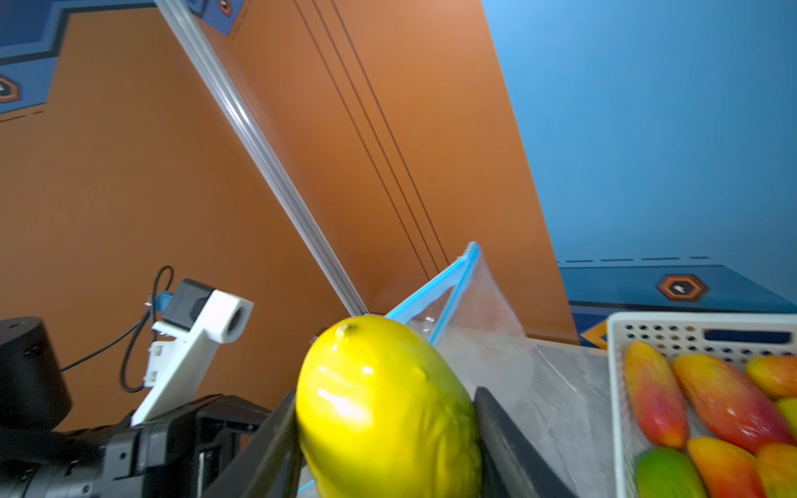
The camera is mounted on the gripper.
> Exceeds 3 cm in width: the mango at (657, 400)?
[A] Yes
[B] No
A
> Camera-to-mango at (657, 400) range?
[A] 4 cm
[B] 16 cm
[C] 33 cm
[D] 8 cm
C
